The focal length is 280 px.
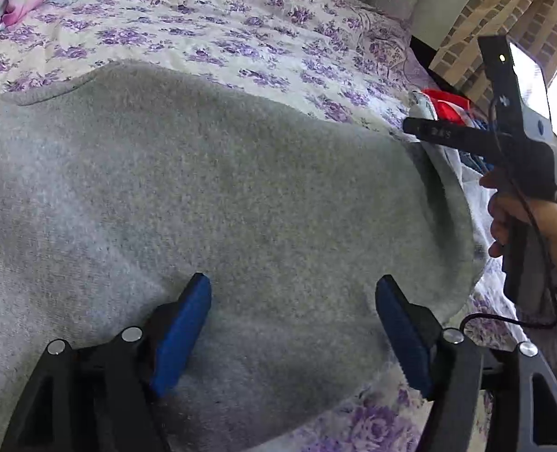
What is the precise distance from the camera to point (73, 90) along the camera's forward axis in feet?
0.421

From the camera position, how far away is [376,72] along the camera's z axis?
0.610m

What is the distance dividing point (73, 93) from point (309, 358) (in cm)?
19.9

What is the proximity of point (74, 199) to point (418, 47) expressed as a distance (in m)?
1.051

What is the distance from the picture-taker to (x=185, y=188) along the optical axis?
0.128m

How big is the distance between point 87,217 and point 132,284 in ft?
0.121

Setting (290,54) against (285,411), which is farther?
(290,54)

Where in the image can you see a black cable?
(523, 324)

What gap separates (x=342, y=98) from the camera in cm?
35.8

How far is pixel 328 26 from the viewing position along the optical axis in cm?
55.2

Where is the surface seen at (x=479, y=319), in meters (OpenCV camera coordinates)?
(0.165, 0.081, 0.180)

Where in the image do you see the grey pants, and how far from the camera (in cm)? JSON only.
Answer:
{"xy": [168, 205], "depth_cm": 12.1}

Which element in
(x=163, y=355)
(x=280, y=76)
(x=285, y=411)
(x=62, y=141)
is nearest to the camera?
(x=163, y=355)

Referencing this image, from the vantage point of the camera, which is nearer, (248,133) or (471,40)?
(248,133)

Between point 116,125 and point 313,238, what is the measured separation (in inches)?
4.89

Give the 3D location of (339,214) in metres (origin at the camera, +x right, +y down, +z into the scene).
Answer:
(0.034, -0.006, 0.154)

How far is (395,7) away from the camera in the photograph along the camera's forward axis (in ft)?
2.266

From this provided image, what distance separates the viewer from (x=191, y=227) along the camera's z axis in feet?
0.400

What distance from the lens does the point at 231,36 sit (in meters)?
0.371
